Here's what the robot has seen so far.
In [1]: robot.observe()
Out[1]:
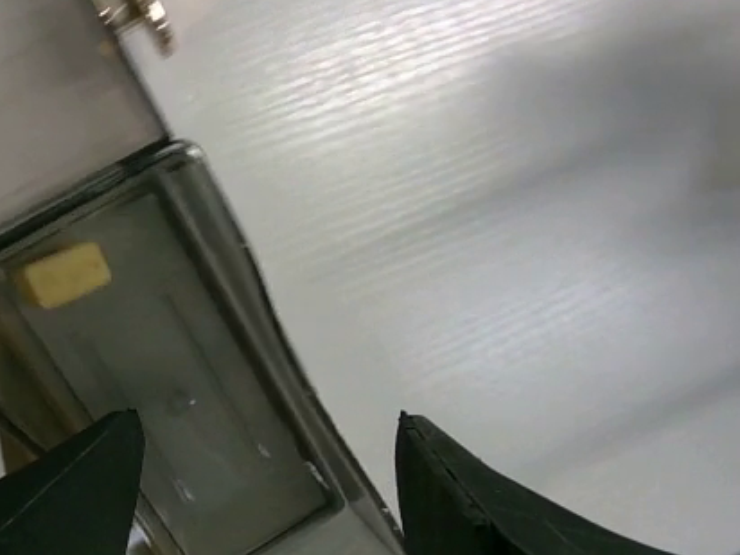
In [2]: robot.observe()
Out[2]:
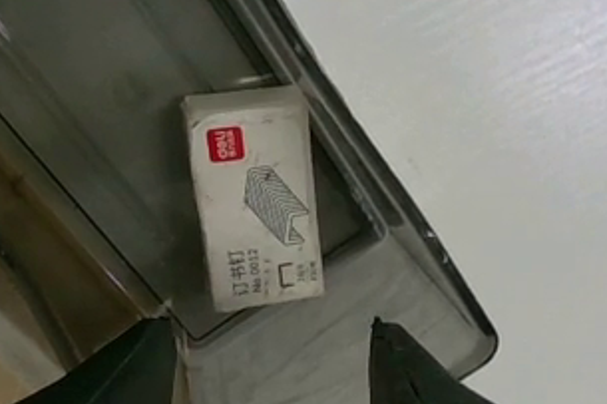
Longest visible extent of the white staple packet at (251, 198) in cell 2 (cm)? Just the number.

5.4

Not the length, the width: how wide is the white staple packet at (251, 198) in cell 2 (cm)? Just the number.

2.9

